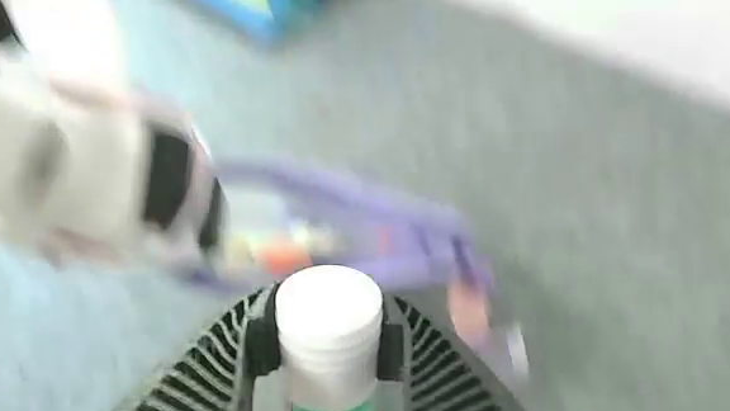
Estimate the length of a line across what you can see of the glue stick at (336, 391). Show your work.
True size: about 1.9 cm
Endpoints: (287, 391), (373, 391)
Size in the image = 373 - 287 = 86 px
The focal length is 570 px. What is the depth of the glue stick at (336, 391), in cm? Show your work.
Depth = focal length * true size / size in the image = 570 * 1.9 / 86 = 12.6 cm
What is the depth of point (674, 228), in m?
0.398
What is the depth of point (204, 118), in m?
0.511
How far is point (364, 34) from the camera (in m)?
0.556
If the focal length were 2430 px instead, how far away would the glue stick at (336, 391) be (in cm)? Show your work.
Depth = focal length * true size / size in the image = 2430 * 1.9 / 86 = 53.7 cm
